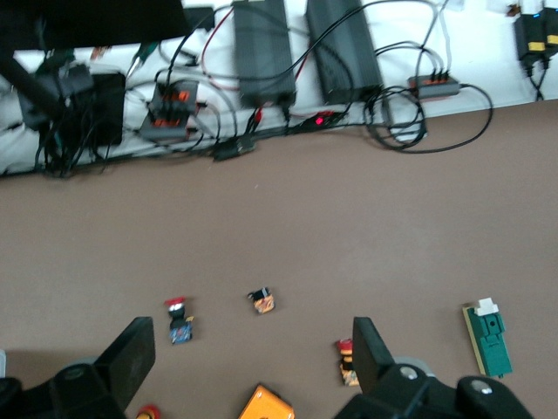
The real-world length of the load switch comes to approximately 13 cm.
The depth of the load switch is 60 cm.
